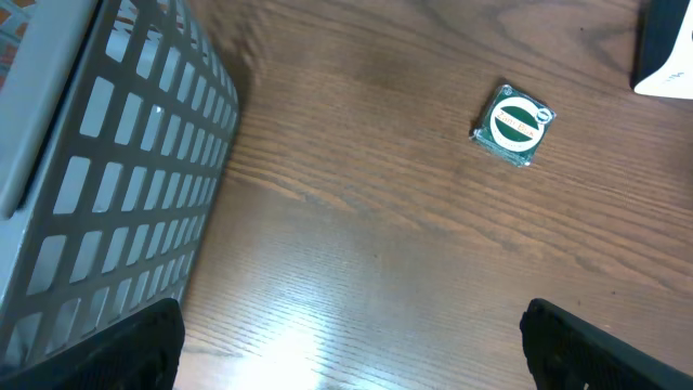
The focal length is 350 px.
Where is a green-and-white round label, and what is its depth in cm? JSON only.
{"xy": [518, 118], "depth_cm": 35.7}
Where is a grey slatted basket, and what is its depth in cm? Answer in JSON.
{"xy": [119, 107], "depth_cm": 17.1}
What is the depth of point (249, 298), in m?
0.380
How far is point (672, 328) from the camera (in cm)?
36.9
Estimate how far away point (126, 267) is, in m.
0.222
